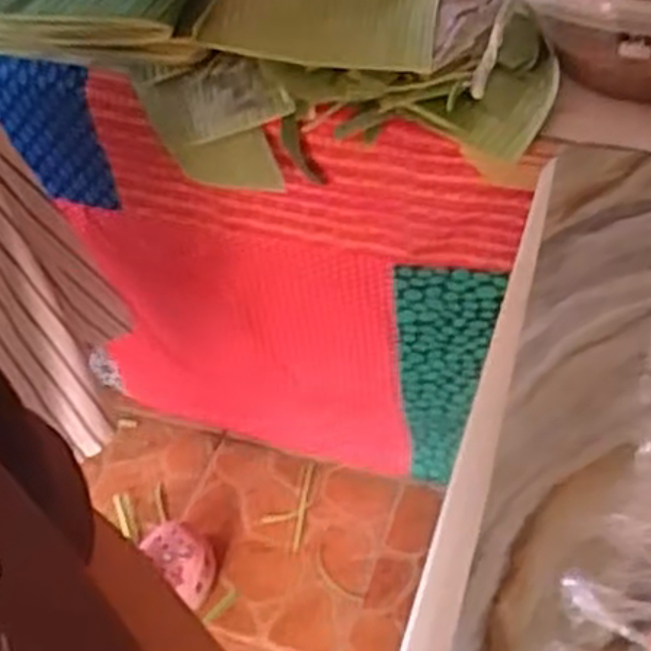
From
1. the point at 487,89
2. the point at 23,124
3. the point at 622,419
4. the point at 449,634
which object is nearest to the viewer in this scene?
the point at 449,634

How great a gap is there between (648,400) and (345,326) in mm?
599

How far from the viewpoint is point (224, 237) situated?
118.7 cm

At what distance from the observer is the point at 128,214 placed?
4.011ft

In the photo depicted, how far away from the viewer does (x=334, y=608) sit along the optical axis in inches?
55.42

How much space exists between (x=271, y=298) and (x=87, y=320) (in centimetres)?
26.6

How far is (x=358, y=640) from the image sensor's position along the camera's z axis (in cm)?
136.4

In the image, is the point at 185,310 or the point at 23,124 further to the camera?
the point at 185,310

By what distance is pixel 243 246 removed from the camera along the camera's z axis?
118.9 centimetres

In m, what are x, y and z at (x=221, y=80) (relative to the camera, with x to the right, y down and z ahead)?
(-0.102, -0.242, 1.017)

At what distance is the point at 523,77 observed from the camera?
0.95 meters

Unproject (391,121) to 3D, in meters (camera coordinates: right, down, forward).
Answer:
(0.062, -0.192, 0.963)

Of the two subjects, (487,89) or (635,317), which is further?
(487,89)

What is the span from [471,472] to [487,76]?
42.8 centimetres

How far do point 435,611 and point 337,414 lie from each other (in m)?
0.77

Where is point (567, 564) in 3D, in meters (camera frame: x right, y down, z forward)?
(0.146, 0.144, 0.620)

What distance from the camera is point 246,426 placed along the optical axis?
1498 mm

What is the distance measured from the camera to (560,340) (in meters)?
0.74

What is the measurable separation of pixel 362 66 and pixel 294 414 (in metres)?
0.60

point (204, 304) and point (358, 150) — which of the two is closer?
point (358, 150)

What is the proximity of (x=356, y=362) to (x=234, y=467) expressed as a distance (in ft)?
1.18

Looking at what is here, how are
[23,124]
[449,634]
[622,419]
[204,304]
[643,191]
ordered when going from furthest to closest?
[204,304] > [23,124] > [643,191] > [622,419] > [449,634]

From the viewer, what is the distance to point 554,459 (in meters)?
0.68
